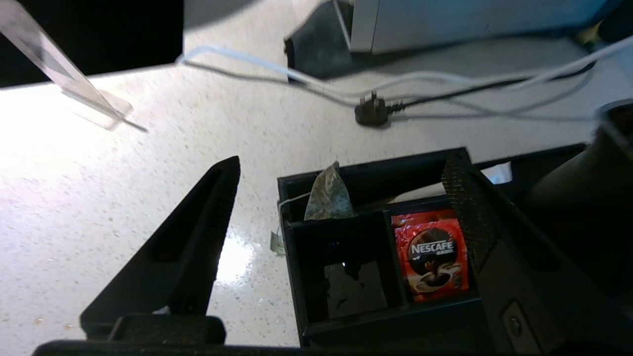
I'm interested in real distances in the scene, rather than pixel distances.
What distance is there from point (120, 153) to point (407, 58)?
1.250 ft

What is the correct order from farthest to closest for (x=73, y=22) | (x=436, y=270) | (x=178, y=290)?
(x=73, y=22), (x=436, y=270), (x=178, y=290)

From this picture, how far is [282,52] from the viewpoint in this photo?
428 mm

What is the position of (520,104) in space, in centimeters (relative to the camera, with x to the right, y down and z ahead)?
(26.0, -9.6, 40.6)

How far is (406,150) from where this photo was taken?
382 millimetres

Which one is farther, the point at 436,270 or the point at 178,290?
the point at 436,270

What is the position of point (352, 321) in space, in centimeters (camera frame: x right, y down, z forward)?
(2.5, 10.8, 24.1)

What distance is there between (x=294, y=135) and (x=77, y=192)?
0.801ft

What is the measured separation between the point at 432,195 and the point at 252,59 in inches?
11.24

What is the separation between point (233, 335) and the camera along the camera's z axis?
0.281m

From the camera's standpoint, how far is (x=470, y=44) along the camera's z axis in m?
0.444

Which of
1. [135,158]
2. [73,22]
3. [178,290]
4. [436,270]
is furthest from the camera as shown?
[73,22]

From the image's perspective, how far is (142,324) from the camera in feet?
0.196

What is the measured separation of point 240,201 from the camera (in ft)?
1.121

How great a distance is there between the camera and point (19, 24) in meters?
0.290

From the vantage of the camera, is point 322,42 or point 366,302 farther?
point 322,42

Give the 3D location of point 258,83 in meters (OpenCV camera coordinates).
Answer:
(-0.076, -0.122, 0.404)

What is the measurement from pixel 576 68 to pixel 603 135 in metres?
0.310

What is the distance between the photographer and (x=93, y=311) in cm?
6.4

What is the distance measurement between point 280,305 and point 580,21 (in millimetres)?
497

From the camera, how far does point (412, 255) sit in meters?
0.277

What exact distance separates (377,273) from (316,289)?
2.34 inches

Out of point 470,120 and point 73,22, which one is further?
point 73,22
